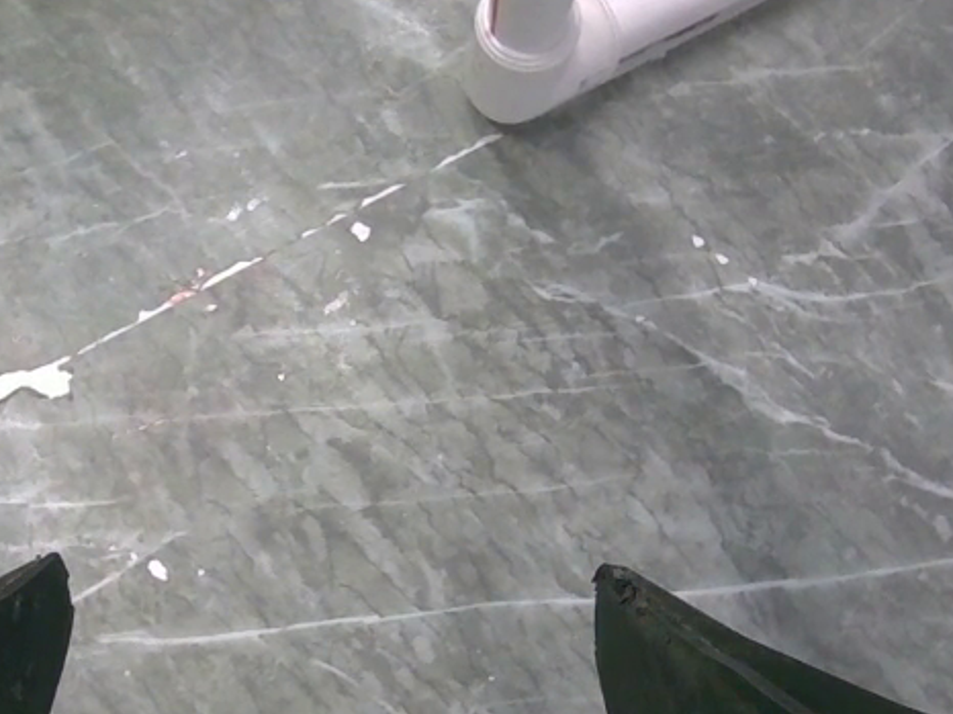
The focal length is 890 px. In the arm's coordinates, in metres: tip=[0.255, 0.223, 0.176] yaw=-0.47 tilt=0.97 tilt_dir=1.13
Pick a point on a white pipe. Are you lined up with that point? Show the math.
White pipe: pixel (551, 52)
Going straight down, the gripper lands at: (366, 571)
Offset right in the picture ≈ 0.059 m
Offset up in the picture ≈ 0.162 m
Picture right, in the arm's axes = (cos(yaw), sin(yaw)) = (cos(-0.47), sin(-0.47)) = (0.892, -0.453)
Picture up, in the arm's axes = (-sin(yaw), cos(yaw)) = (0.453, 0.892)
Move = offset right × picture right + offset up × picture up = 0.059 × (0.892, -0.453) + 0.162 × (0.453, 0.892) = (0.126, 0.118) m
New position = tip + move = (0.255, 0.223) + (0.126, 0.118) = (0.381, 0.341) m
Length of the move = √(0.126² + 0.118²) = 0.173 m
Lined up (within 0.02 m)? 0.173 ≥ 0.02, so no
